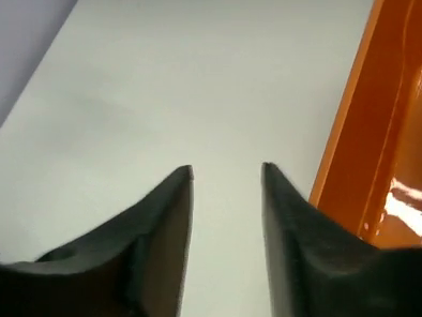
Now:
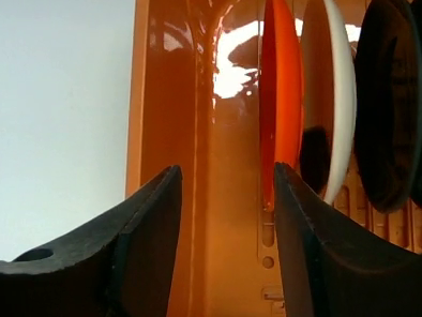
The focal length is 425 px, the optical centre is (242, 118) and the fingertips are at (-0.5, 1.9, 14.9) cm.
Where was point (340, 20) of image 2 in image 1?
out of view
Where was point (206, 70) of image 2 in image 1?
[405, 102]
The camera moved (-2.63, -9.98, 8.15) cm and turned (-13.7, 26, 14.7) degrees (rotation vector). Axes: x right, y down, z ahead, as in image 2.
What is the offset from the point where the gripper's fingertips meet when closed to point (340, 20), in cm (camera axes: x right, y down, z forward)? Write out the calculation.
Match in image 1: out of view, so can't triangulate
Depth by eye ≈ 23.7 cm
Right of the camera = (x − centre x) × depth / focal length = (340 − 242) × 23.7 / 425 = 5.5 cm
Down from the camera = (y − centre y) × depth / focal length = (20 − 118) × 23.7 / 425 = -5.5 cm
Offset = (right, down, depth) − fingertips = (5.5, -5.5, 23.7) − (-0.5, 1.9, 14.9) = (6.0, -7.4, 8.8) cm
Between the fingers? no
